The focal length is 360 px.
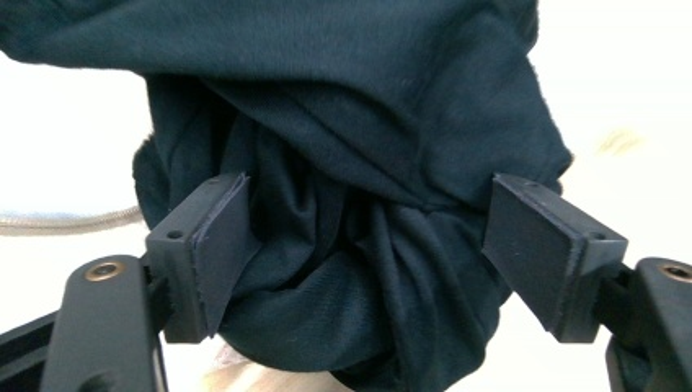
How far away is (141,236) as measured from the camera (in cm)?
13.2

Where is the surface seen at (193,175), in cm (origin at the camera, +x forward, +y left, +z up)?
(9.1, 3.9, 0.5)

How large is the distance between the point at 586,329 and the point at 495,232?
1.13 inches

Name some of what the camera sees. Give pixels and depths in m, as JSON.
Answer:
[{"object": "dark garment", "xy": [351, 123], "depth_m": 0.082}]

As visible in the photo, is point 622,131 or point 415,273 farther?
point 622,131

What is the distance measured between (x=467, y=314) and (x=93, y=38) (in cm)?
10.7

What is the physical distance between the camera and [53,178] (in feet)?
0.449

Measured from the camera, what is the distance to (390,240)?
0.092 meters

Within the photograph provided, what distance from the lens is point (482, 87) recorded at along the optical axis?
0.092 metres

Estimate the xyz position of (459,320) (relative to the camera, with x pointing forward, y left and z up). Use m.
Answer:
(0.094, -0.030, -0.033)

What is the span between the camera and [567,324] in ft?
0.224

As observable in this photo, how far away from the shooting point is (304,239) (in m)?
0.092

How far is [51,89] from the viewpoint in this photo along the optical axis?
15.4cm

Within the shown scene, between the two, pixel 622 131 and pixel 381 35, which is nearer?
pixel 381 35

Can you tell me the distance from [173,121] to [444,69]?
0.069 metres

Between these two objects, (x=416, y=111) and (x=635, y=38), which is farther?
(x=635, y=38)

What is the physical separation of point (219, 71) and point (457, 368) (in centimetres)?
9.8

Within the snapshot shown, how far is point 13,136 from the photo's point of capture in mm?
142
